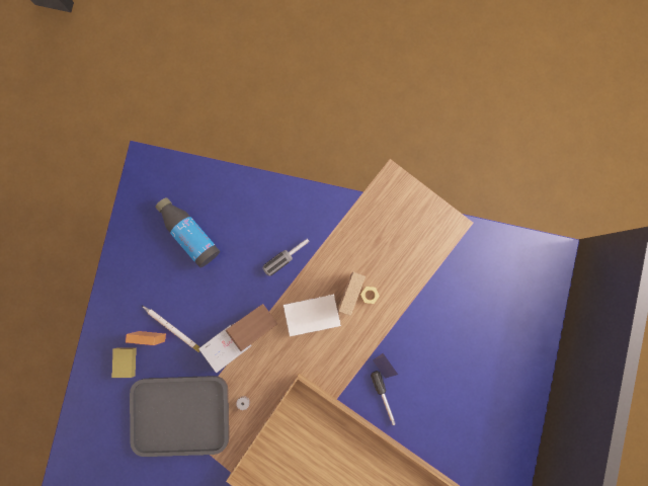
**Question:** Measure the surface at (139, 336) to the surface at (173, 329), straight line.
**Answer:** approximately 3.0 inches

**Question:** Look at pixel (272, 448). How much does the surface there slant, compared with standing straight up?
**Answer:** approximately 90 deg

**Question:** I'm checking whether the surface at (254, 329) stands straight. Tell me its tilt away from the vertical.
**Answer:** approximately 53 deg

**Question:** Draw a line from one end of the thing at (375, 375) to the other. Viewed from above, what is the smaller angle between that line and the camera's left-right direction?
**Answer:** approximately 70 deg

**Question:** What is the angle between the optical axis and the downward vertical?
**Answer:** approximately 4 deg

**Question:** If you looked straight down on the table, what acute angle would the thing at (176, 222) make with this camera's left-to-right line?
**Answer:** approximately 49 deg

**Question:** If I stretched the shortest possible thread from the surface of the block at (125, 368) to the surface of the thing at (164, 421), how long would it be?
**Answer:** approximately 0.5 inches

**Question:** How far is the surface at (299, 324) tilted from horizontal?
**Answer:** approximately 0 deg

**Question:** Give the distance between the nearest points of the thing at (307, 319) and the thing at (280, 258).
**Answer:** approximately 2.5 inches

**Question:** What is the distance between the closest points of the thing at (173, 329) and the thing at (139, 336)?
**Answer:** approximately 0.4 inches

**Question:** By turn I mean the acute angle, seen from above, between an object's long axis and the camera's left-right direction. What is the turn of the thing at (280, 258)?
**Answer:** approximately 37 deg

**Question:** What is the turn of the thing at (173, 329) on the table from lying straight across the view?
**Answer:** approximately 37 deg

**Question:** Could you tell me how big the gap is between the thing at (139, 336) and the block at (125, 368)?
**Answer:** approximately 0.7 inches

